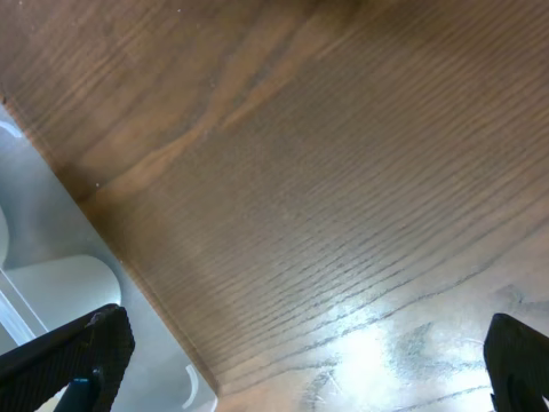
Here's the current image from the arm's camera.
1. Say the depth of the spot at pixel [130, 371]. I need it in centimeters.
~31.2cm
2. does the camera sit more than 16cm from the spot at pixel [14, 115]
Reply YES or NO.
YES
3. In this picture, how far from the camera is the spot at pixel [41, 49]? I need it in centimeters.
~27.2cm
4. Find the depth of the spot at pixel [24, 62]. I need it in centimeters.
~27.8cm
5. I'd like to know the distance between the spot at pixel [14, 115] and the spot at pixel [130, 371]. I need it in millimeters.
~218mm
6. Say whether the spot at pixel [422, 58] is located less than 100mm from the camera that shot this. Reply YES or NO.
NO
